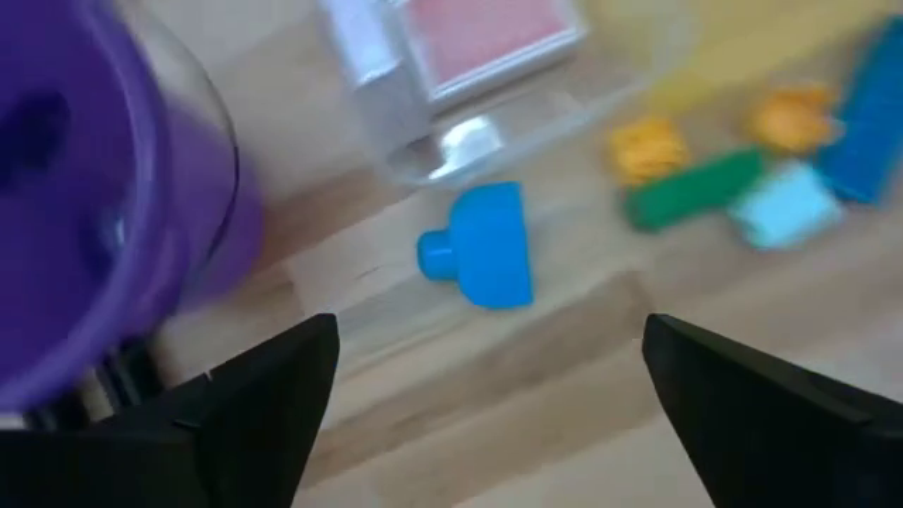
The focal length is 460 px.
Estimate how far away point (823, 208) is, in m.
0.237
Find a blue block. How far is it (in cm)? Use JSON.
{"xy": [481, 247], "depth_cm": 23.5}
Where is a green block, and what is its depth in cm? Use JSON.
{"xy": [694, 189], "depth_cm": 22.8}
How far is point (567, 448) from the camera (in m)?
0.261
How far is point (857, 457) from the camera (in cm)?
5.7
